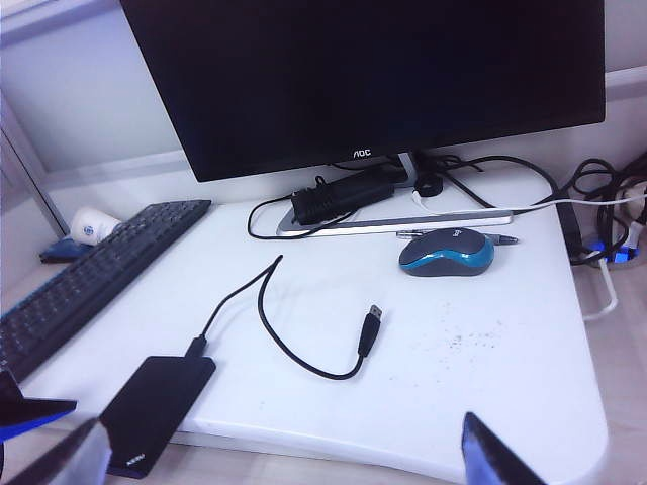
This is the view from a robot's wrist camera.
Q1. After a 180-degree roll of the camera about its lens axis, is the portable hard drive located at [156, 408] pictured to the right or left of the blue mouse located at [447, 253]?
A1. Right.

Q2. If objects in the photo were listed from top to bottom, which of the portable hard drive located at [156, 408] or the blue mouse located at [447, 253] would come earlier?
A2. The blue mouse.

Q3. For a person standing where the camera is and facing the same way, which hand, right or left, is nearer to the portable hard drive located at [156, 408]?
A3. Left.

